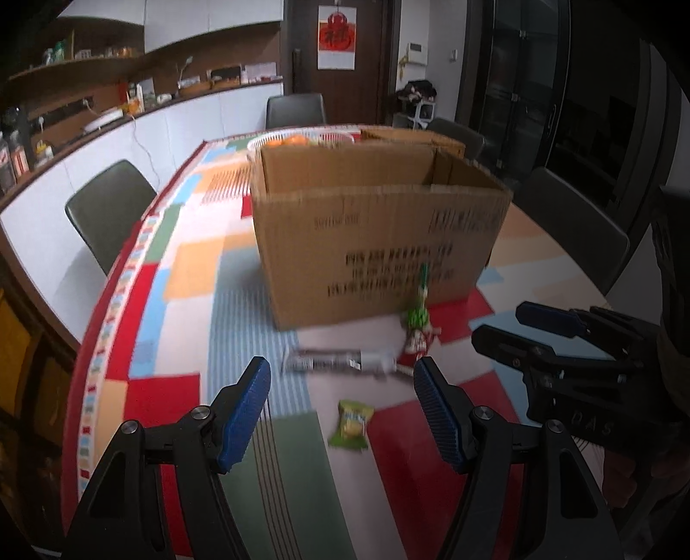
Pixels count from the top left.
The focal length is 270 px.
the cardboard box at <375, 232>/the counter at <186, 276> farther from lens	counter
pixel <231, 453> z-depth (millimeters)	62
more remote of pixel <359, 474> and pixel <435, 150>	pixel <435, 150>
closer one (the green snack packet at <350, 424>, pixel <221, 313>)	green snack packet at <350, 424>
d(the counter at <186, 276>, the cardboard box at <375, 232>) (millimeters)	277
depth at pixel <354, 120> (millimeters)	2125
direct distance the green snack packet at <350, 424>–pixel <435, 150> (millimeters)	331
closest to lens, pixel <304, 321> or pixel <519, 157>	pixel <304, 321>
